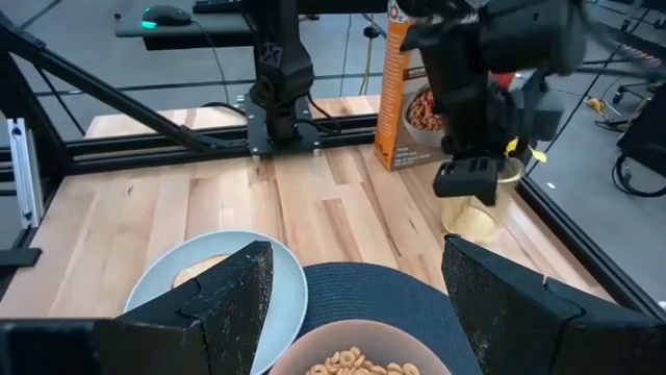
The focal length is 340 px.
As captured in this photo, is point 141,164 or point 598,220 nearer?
point 141,164

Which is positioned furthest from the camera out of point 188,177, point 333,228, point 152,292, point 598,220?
point 598,220

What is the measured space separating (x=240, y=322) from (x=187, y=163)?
0.548 m

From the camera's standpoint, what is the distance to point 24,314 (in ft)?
1.217

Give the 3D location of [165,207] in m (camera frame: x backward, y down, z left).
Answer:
(-0.496, 0.028, 0.242)

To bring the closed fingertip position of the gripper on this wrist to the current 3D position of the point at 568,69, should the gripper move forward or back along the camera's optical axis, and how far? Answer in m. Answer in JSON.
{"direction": "forward", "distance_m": 0.158}

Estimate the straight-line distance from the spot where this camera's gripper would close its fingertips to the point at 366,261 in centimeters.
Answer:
34.3

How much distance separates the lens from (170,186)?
0.528m

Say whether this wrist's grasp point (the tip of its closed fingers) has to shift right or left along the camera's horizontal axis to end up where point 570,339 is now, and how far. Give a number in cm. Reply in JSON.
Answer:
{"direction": "right", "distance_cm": 3.0}

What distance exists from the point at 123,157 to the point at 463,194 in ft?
1.724

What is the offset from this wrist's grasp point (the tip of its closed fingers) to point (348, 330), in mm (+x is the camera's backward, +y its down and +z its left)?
(-210, 115, -6)

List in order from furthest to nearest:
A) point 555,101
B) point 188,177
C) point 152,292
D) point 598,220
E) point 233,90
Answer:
point 233,90 > point 598,220 > point 188,177 > point 152,292 > point 555,101

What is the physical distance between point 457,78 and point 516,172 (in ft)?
0.552

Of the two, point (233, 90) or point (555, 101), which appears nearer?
point (555, 101)

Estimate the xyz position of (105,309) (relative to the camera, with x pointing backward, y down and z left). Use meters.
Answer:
(-0.378, 0.136, 0.253)

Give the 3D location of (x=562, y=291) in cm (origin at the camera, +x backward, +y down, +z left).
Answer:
(-6.8, 2.1, -4.7)

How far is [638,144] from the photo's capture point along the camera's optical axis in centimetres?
195.0

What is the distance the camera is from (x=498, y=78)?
345mm

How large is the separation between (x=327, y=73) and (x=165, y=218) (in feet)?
7.657

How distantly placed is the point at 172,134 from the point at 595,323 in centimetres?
57.3

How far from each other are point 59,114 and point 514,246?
715 mm

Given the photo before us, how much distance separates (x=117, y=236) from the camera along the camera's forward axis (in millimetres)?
452

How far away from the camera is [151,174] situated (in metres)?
0.548

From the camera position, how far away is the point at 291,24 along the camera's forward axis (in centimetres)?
47.6

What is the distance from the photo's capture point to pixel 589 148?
7.027 feet

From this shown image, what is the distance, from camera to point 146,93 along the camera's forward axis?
2.368 metres

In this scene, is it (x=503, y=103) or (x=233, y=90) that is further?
(x=233, y=90)
